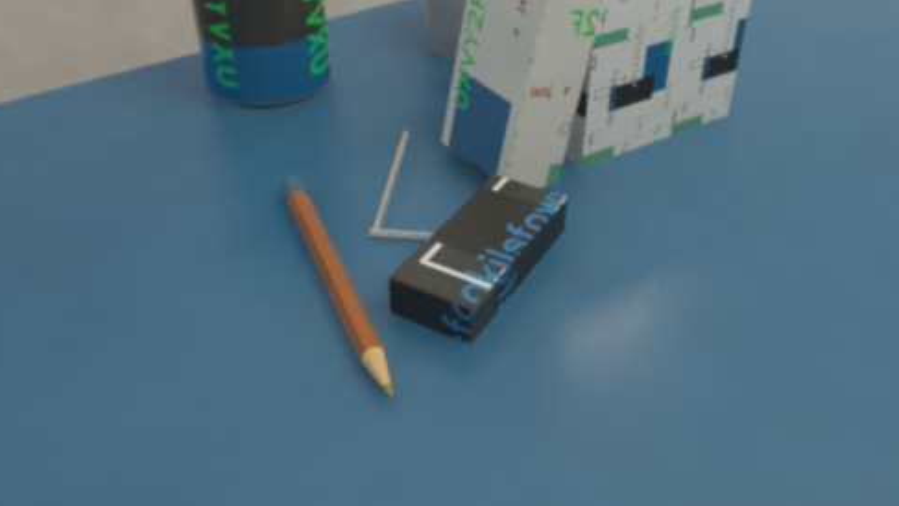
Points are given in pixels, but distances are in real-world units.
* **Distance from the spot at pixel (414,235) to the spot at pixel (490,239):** 0.040 meters
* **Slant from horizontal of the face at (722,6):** 90 degrees
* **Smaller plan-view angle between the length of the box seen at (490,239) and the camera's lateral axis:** 59 degrees
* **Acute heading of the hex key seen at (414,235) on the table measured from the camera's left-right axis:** 84 degrees
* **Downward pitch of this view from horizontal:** 38 degrees
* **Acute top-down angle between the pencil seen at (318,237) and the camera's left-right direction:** 68 degrees
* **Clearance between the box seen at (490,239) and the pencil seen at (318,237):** 0.009 meters
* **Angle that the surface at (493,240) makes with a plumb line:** 90 degrees
